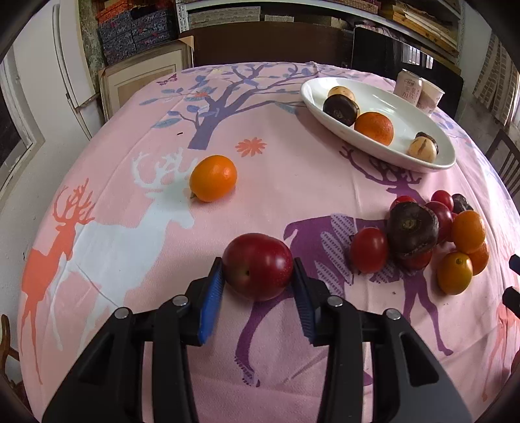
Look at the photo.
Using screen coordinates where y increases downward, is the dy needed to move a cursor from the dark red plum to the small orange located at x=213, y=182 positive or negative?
Negative.
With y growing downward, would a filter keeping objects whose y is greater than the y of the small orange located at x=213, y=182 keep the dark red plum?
Yes.
